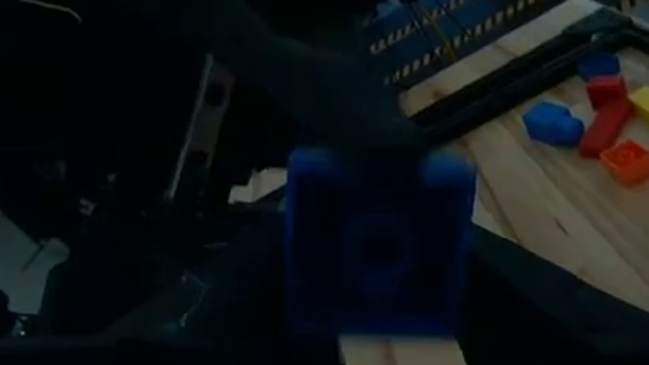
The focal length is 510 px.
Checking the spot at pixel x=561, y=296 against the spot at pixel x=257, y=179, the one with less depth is the spot at pixel x=561, y=296.
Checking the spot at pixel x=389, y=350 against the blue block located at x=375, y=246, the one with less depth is the blue block located at x=375, y=246.
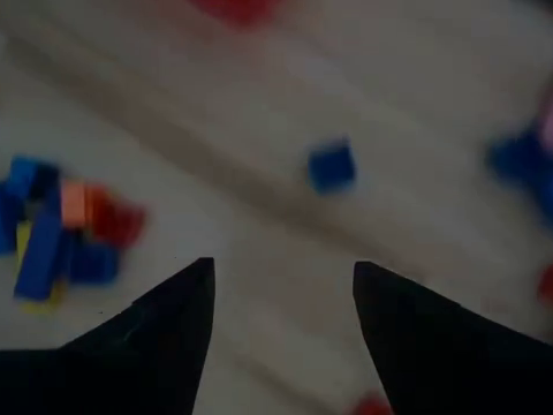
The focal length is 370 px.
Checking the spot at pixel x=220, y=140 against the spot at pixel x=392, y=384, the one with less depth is the spot at pixel x=392, y=384.
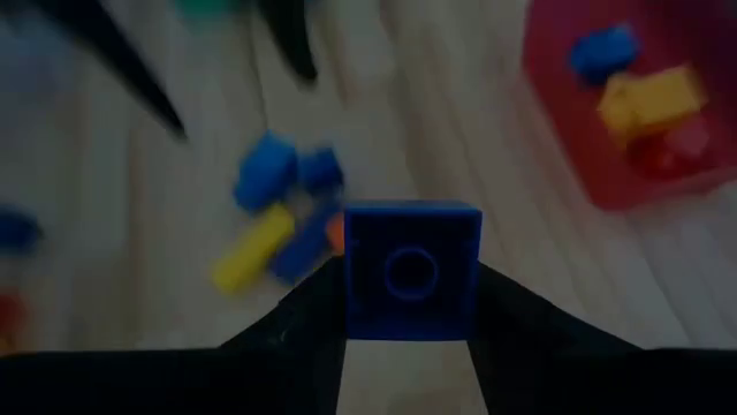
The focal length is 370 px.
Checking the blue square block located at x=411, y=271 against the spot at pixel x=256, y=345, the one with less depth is the spot at pixel x=256, y=345.
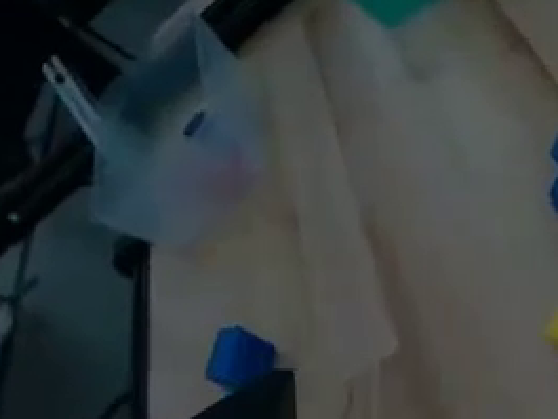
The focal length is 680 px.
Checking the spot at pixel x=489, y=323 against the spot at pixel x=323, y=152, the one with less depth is the spot at pixel x=489, y=323.
